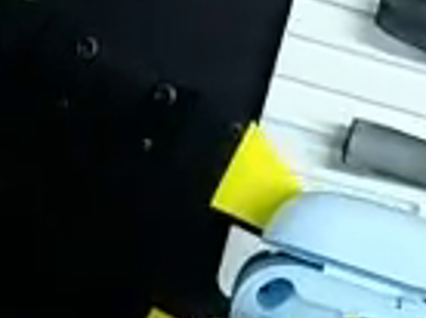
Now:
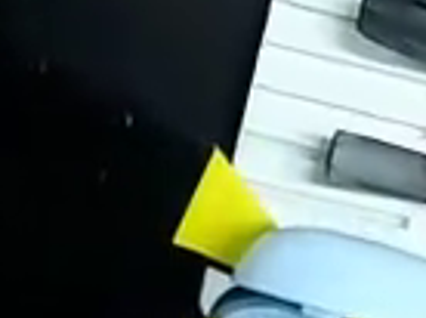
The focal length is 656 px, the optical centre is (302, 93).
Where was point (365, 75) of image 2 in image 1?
[382, 68]
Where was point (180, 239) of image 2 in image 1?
[217, 202]
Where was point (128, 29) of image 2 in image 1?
[157, 17]
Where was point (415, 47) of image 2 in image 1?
out of view
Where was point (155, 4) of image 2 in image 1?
out of view
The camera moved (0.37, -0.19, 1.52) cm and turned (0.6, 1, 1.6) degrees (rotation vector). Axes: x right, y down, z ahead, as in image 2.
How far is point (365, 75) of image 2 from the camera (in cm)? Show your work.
In image 1: (382, 68)
Lens distortion: small
Without the rotation = (382, 68) rotated by (-0.6, -1, -1.6) degrees = (370, 73)
Parallax in x = 370 - 365 = 5 px, too small to triangulate
Depth ≈ 27.9 cm
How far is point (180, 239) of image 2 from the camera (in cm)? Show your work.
In image 1: (217, 202)
Lens distortion: too large to triangulate
Depth ≈ 11.8 cm
